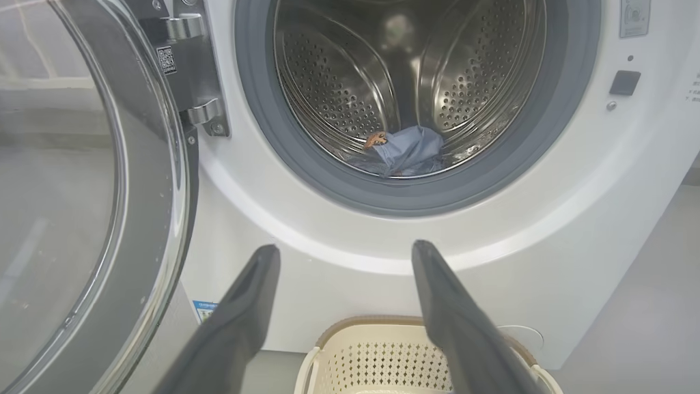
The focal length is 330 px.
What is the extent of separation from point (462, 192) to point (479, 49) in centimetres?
38.7

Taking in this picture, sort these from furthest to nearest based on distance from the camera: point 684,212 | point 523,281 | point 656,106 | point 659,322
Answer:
1. point 684,212
2. point 659,322
3. point 523,281
4. point 656,106

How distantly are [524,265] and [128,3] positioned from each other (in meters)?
0.484

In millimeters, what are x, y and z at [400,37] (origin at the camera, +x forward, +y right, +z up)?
(637, 94, 296)

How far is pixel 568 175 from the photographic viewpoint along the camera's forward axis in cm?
36.7

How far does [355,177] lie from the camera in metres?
0.425

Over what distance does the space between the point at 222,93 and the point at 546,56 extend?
33.2 cm

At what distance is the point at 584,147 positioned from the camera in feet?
1.151

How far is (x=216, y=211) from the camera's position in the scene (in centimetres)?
43.4

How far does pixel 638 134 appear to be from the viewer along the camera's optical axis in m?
0.329

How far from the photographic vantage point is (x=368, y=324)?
50.0cm

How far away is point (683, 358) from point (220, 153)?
843 mm

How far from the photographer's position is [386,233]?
44.7 centimetres

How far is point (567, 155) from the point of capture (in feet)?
1.178

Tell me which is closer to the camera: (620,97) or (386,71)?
(620,97)

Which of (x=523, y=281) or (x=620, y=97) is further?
(x=523, y=281)

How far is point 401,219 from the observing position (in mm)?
437

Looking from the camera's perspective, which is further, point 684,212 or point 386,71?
point 684,212

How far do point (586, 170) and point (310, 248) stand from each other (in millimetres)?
341

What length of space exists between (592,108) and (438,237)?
0.716 ft

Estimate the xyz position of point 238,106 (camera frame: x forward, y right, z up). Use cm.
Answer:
(37.0, -12.2, 9.7)

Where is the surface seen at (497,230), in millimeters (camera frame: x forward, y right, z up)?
(412, 183, -42)

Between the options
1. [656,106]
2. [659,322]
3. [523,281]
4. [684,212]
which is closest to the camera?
[656,106]
